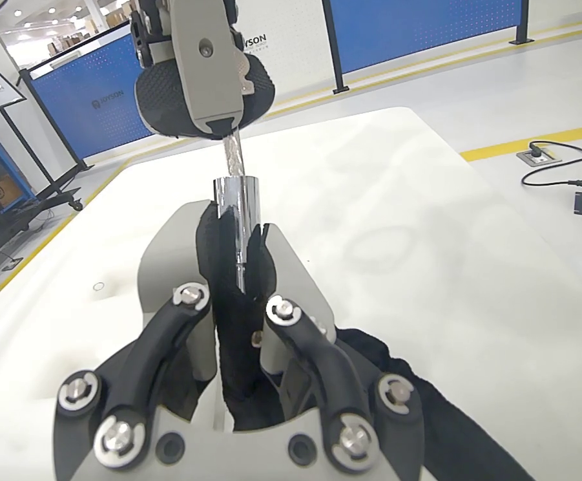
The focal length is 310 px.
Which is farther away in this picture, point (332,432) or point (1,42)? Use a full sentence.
Of point (332,432) and point (1,42), the one farther from the camera is point (1,42).
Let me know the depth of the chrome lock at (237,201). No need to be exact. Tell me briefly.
The depth of the chrome lock at (237,201) is 12 cm.
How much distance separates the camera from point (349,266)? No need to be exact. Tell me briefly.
The photo places point (349,266) at a depth of 28 cm.
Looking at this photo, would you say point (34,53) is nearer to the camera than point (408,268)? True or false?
False.
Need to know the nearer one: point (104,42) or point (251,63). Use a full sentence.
The nearer to the camera, of point (104,42) and point (251,63), is point (251,63).
